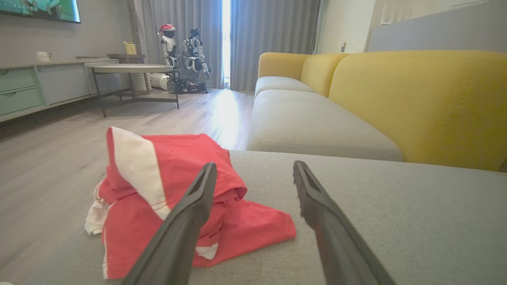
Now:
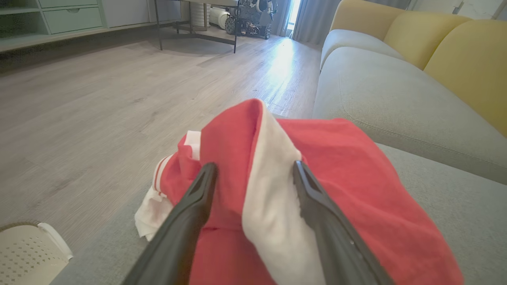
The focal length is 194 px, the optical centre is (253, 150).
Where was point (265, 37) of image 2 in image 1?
[206, 91]
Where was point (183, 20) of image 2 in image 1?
[125, 88]
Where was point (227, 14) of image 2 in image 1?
[167, 77]
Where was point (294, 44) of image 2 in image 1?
[233, 93]
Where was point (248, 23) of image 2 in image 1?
[188, 82]
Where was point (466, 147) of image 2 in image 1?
[344, 142]
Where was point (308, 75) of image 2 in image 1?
[246, 116]
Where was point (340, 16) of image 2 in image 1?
[263, 66]
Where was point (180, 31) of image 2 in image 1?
[123, 97]
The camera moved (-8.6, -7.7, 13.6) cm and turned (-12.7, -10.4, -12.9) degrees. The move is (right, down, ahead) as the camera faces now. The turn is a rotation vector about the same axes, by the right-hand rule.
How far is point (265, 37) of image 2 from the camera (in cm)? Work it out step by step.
Same point in image 1: (206, 91)
Lens distortion: small
With the camera's turn undone = (206, 91) rotated by (12.7, 10.4, 12.9) degrees = (259, 36)
Shift in x = 259 − 265 = -6 px, too small to triangulate
Depth by eye ≈ 287.2 cm
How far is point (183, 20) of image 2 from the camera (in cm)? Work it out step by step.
Same point in image 1: (125, 88)
Lens distortion: small
With the camera's turn undone = (125, 88) rotated by (12.7, 10.4, 12.9) degrees = (181, 20)
Shift in x = 181 − 183 = -2 px, too small to triangulate
Depth by eye ≈ 235.4 cm
